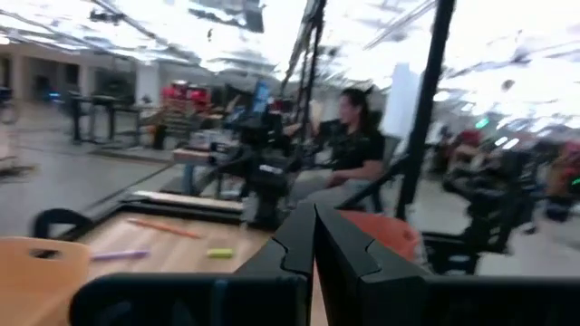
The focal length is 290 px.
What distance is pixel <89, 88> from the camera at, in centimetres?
478 centimetres
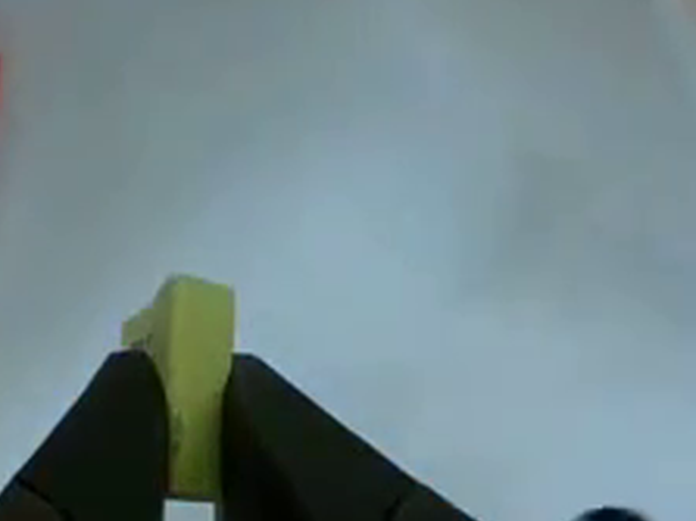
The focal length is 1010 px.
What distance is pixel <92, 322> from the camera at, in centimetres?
17 centimetres
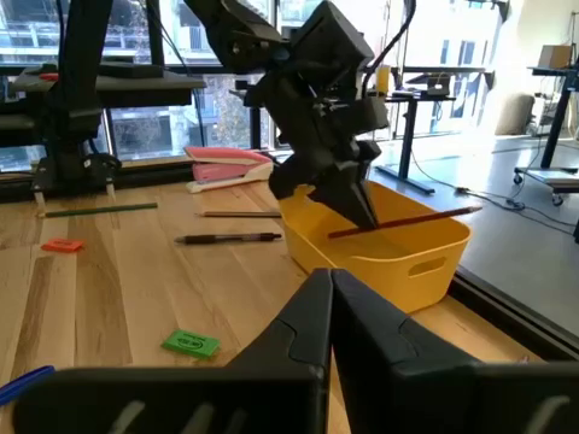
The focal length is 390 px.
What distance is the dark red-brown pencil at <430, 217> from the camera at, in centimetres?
44 centimetres
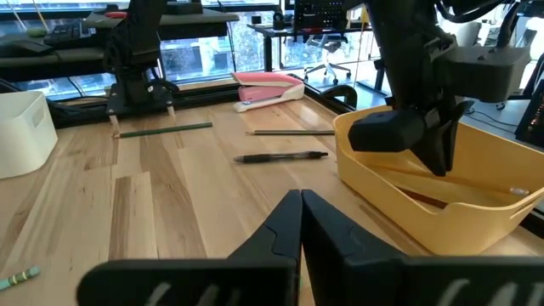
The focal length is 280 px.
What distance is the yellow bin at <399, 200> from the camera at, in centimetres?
27 centimetres
